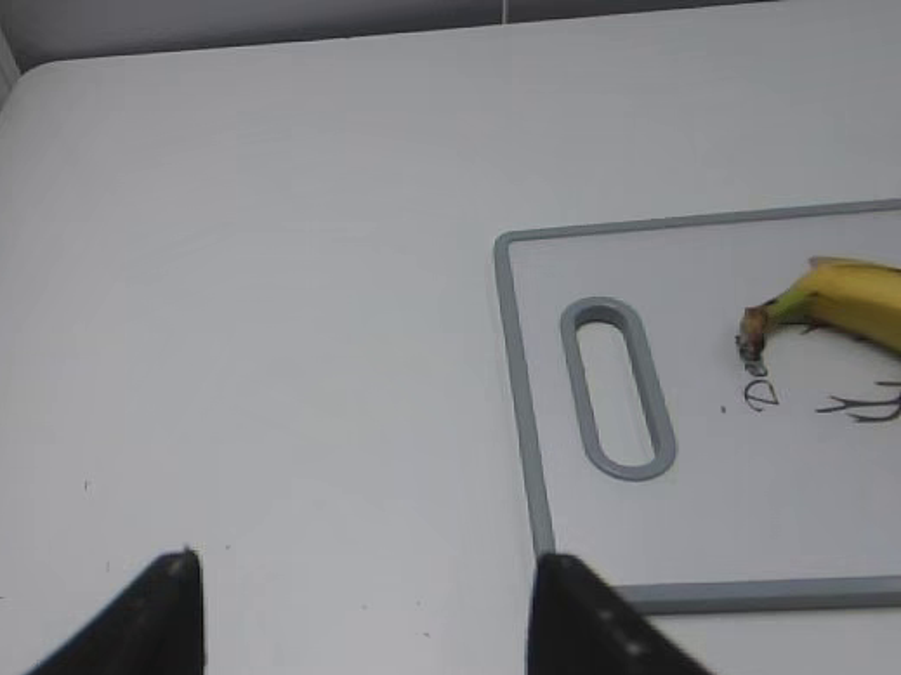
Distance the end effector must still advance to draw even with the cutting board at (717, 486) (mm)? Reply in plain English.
Estimated 231 millimetres.
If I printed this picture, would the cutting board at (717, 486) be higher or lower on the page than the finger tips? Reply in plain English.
The cutting board at (717, 486) is higher in the picture.
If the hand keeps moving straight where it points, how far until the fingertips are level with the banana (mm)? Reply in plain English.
Estimated 294 millimetres.
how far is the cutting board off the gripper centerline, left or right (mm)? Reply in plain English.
155 millimetres to the right, roughly.
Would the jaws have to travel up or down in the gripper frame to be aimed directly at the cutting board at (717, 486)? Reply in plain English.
Shift down.
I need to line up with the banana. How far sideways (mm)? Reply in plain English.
Something like 228 millimetres to the right.
